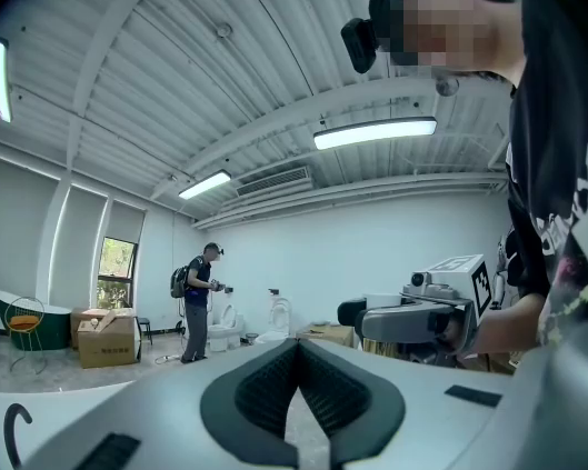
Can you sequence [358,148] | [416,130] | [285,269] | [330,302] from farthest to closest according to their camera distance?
[285,269] > [330,302] > [358,148] > [416,130]

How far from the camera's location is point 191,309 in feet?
5.782

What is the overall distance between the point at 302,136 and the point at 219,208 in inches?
110.54

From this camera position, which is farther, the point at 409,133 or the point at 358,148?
the point at 358,148

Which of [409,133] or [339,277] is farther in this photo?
[339,277]

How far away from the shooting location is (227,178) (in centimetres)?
235.5

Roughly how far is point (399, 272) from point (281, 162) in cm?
240.1

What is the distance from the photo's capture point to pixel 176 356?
6.191ft

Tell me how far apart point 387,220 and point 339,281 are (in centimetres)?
131.5

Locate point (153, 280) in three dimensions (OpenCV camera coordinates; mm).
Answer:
(-3077, 927, 2953)

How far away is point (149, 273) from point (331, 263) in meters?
3.802

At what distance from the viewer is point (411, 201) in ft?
8.335

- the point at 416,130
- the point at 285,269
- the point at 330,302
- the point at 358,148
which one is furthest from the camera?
the point at 285,269

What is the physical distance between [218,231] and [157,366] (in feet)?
10.590

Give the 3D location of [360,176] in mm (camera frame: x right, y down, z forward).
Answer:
(1130, -1022, 2720)

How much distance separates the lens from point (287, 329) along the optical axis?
2401 millimetres

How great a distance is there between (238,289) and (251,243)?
1041mm

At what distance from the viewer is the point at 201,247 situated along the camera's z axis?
4.189 m

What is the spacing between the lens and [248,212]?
10.931 ft

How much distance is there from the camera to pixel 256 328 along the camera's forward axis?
3002 millimetres

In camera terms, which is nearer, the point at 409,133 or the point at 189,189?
the point at 409,133

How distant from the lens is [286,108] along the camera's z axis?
1.625 metres

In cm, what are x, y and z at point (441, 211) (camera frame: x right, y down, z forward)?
(246.2, -45.1, 229.0)
